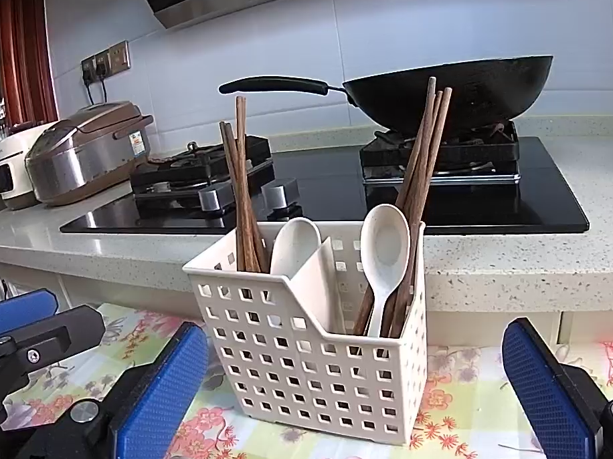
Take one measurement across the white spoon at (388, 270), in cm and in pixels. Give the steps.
Real span ≈ 2.7 cm
Edges: (364, 270), (405, 270)
Apparent span = 405 - 364 = 41 px
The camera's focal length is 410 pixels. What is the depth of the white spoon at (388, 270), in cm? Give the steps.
Depth = focal length · real span / apparent span = 410 · 2.7 / 41 = 27.0 cm
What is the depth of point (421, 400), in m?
0.31
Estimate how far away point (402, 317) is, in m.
0.27
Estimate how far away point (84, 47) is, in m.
1.10
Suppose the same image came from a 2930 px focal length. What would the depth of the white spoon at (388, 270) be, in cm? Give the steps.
Depth = focal length · real span / apparent span = 2930 · 2.7 / 41 = 193.0 cm
